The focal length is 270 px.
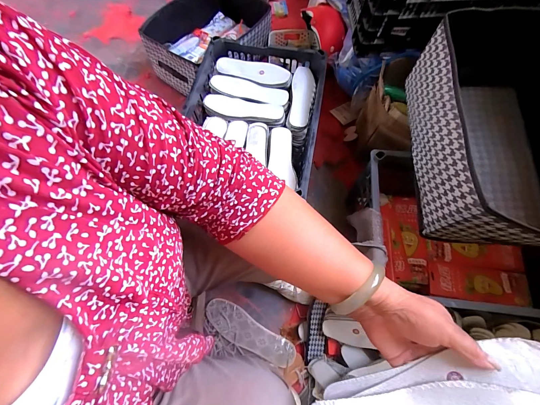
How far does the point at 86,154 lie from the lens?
180 mm

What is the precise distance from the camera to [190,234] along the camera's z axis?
0.391 metres

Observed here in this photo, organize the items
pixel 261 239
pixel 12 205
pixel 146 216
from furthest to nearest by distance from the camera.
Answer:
1. pixel 261 239
2. pixel 146 216
3. pixel 12 205

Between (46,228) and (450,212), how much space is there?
0.546 meters

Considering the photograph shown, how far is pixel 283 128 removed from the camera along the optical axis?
0.736 m

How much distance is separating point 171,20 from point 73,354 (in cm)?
132.0

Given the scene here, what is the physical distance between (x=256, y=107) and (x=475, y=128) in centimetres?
55.4

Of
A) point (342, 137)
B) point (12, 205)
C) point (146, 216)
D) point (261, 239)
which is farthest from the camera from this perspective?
point (342, 137)

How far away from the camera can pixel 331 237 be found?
291 millimetres

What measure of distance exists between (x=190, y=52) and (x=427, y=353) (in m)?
1.226

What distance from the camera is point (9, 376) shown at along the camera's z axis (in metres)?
0.165

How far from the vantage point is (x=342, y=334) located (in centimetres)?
66.4

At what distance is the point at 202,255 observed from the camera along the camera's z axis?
1.288 feet

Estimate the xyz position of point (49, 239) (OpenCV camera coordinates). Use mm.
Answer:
(-135, 23, 164)

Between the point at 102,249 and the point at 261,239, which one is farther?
the point at 261,239

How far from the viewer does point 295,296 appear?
28.63 inches

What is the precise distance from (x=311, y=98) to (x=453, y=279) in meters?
0.625

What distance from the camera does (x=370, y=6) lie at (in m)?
0.615

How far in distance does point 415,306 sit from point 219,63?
32.26 inches

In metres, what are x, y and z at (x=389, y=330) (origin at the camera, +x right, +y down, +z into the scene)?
(0.126, 0.135, 0.280)

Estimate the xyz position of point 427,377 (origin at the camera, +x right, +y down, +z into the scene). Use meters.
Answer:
(0.162, 0.180, 0.274)

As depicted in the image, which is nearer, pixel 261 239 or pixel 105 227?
pixel 105 227
